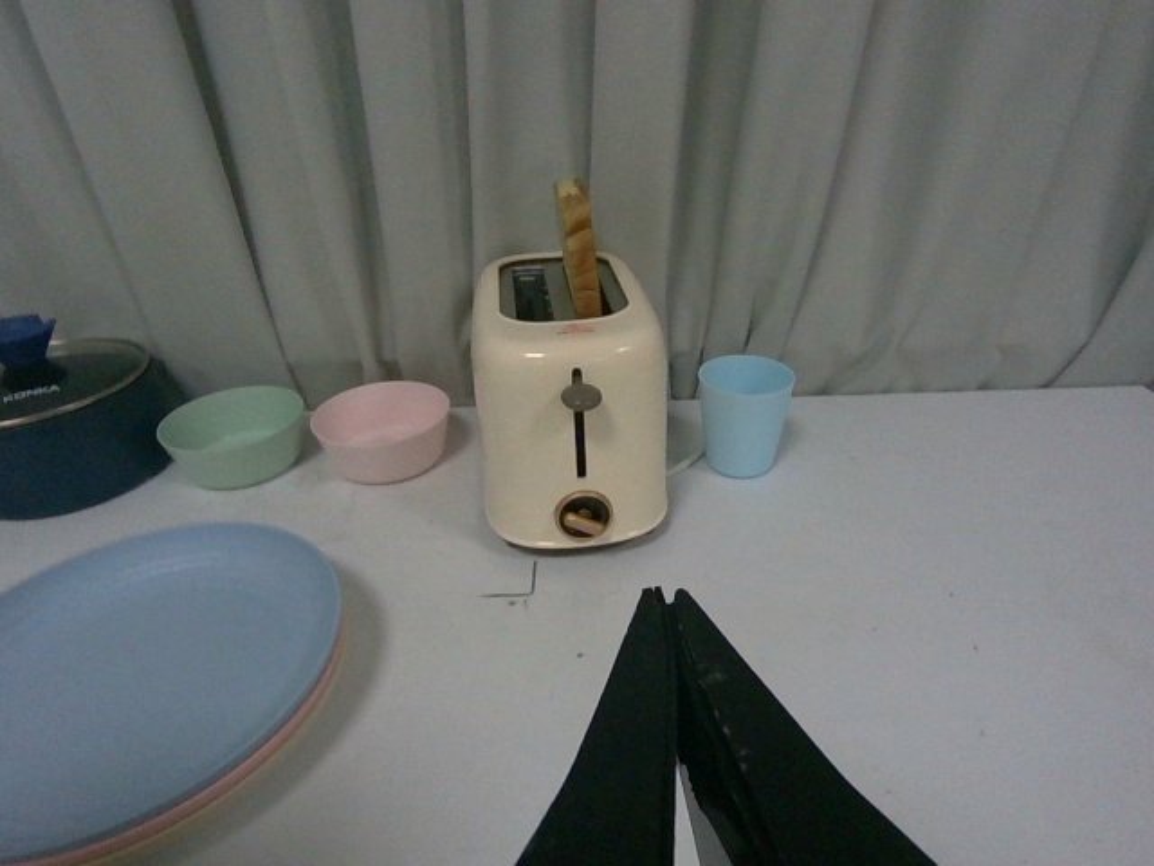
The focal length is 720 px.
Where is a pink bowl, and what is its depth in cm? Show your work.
Position in the image: (383, 428)
Edge pixels: (312, 432), (444, 432)
Span in pixels = 444 - 312 = 132 px
True span ≈ 11.0 cm
Depth = focal length · true span / span in pixels = 720 · 11.0 / 132 = 60.0 cm
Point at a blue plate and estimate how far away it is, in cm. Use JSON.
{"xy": [157, 654], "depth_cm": 43.7}
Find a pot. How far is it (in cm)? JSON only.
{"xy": [85, 405], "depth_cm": 55.8}
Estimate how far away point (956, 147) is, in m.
0.570
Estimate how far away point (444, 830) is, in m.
0.339
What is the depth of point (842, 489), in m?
0.576
